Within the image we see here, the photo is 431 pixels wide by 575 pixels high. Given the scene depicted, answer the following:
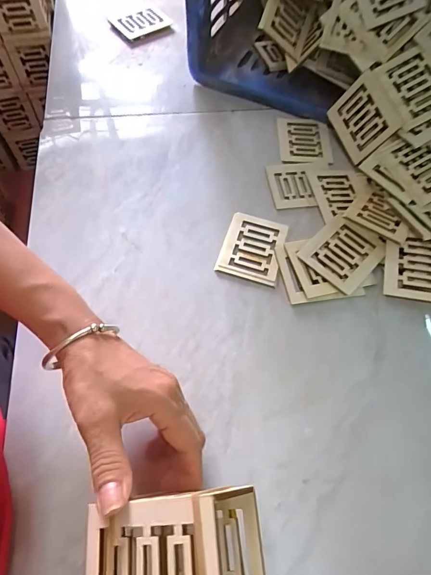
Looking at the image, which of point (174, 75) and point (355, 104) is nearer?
point (355, 104)

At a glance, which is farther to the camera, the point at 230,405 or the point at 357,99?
the point at 357,99

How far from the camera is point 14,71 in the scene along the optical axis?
0.593 metres

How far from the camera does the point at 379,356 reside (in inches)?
14.20

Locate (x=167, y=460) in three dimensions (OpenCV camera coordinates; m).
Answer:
(-0.037, 0.132, 0.292)

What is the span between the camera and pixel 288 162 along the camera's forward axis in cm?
47.4

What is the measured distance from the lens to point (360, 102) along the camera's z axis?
446mm

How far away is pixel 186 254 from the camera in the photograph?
1.327 feet

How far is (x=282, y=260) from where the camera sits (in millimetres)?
400

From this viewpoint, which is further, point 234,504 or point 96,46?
point 96,46

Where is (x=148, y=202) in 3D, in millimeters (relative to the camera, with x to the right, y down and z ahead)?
(-76, -97, 433)

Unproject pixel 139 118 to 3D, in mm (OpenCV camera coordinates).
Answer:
(-100, -222, 503)

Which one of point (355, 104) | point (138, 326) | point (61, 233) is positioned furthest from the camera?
point (355, 104)

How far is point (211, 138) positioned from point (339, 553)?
1.491ft

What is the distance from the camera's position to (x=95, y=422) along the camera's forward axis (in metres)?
0.231

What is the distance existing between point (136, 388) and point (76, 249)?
0.206 metres

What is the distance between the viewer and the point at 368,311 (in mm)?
384

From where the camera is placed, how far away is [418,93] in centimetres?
42.2

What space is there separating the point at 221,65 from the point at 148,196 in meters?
0.249

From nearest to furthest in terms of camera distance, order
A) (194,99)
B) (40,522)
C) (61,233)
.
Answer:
(40,522) → (61,233) → (194,99)

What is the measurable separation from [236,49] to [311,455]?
1.755 ft

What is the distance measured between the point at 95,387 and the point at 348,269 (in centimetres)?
27.2

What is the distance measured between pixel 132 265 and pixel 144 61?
328mm
